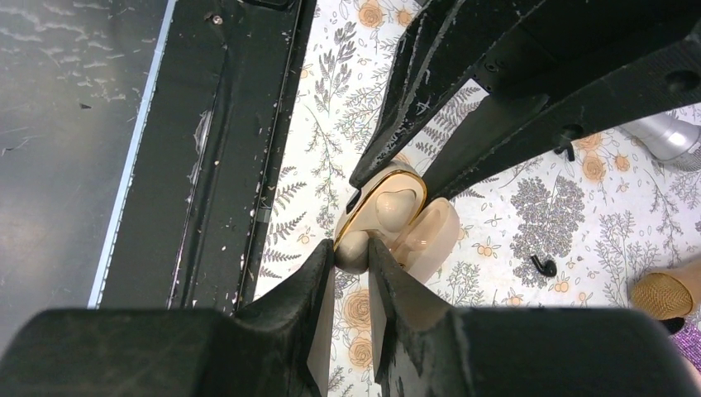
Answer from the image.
### How much more distant than point 474,62 is point 148,87 (centimetres)? Round it.
23 cm

### I wonder if point 63,49 is further away from the camera than point 353,207.
yes

### How much distance separates the camera from point 258,288 (centimetres)? Round it.
35 cm

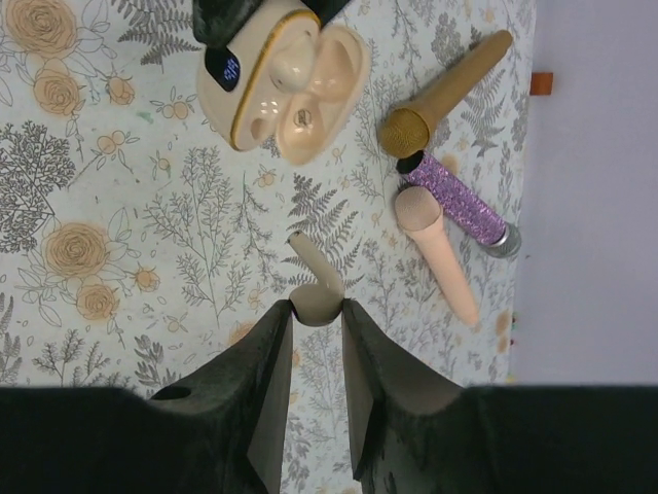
### How much more distant than point 285,68 is point 400,51 (centimetres)? Round it.
33 cm

### I wonder if point 620,303 is further away from the camera than point 83,312.
yes

### How much distance separates the camera from point 545,141 (centimetres)? Round it.
65 cm

